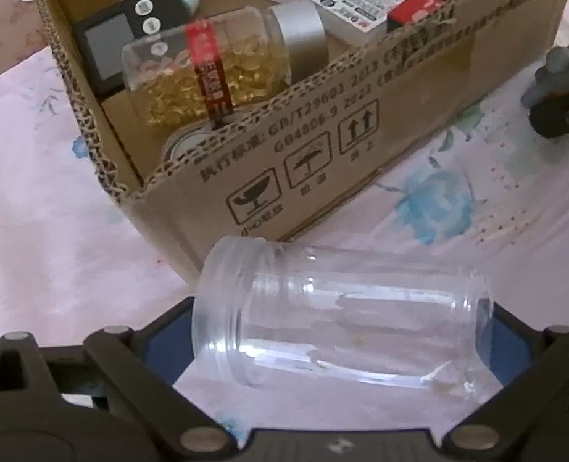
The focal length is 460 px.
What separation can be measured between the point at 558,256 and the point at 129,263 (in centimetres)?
19.2

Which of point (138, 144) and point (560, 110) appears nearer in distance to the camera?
point (560, 110)

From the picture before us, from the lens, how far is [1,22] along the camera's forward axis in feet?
1.182

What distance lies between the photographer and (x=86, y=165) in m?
0.238

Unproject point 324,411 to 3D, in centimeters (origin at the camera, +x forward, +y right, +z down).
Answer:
(16.1, 1.4, 6.7)

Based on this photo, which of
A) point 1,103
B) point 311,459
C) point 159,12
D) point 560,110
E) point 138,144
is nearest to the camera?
point 311,459

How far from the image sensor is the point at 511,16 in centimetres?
17.4

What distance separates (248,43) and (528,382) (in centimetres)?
16.8

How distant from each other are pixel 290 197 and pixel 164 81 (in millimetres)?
75

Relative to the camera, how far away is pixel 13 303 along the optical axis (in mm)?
198

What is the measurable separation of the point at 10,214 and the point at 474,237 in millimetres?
241

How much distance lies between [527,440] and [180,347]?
9.2 centimetres

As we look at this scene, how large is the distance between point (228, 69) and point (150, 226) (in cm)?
8.5

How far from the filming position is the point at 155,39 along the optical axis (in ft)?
0.607

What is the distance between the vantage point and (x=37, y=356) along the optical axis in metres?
0.084

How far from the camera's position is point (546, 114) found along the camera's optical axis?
0.179 metres

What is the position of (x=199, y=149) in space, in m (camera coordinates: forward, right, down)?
(0.131, -0.025, -0.023)

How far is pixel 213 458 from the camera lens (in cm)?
6.0

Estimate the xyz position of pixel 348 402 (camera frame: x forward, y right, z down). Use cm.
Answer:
(16.2, 2.2, 6.4)

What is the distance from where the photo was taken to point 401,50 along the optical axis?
5.93 inches

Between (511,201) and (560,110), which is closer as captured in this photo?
(560,110)

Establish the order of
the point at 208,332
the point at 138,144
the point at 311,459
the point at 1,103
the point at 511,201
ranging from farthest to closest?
the point at 1,103, the point at 138,144, the point at 511,201, the point at 208,332, the point at 311,459

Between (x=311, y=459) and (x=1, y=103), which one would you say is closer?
(x=311, y=459)
